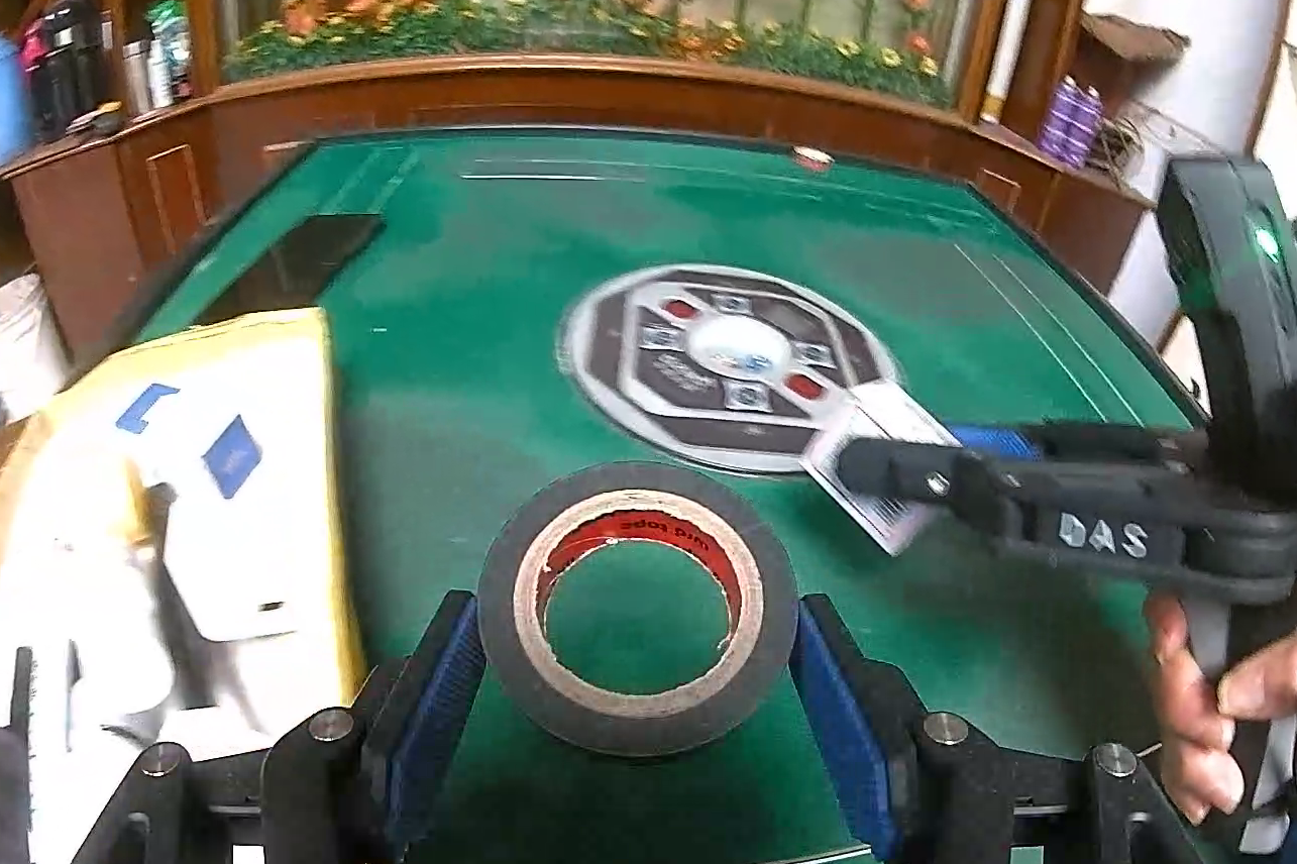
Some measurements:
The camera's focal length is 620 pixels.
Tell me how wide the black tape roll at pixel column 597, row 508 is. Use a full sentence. The breadth of the black tape roll at pixel column 597, row 508 is about 57 mm.
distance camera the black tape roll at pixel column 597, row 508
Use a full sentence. The image puts the black tape roll at pixel column 597, row 508 at a depth of 119 mm.
